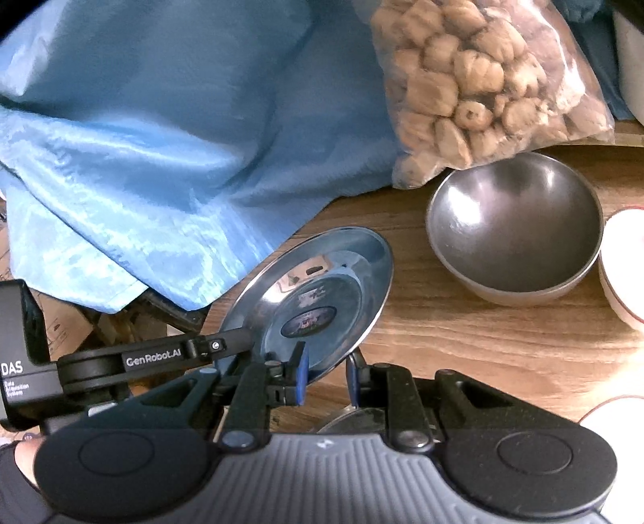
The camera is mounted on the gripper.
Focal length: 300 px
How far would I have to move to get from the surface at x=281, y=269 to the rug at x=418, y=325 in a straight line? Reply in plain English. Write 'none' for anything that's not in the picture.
none
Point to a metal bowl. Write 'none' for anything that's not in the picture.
x=515, y=234
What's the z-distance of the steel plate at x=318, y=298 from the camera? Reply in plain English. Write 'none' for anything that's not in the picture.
Depth: 19.7 cm.
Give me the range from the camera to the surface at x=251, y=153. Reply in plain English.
Looks like 30.3 cm.
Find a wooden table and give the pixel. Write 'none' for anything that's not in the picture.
x=463, y=343
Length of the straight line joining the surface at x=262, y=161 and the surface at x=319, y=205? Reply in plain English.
It's about 8.4 cm.
